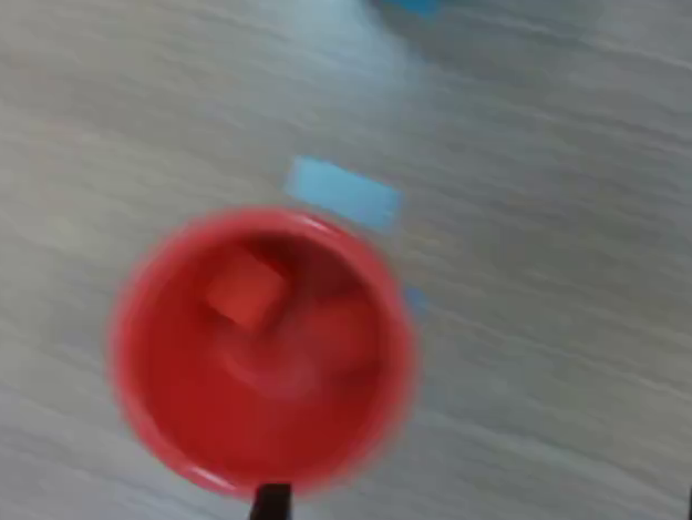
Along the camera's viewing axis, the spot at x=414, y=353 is 0.28 m out.
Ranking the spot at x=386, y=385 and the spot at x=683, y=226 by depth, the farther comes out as the spot at x=683, y=226.
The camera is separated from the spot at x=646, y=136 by 0.25 m.
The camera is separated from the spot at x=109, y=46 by 0.28 m.
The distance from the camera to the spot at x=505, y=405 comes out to 0.28 m.
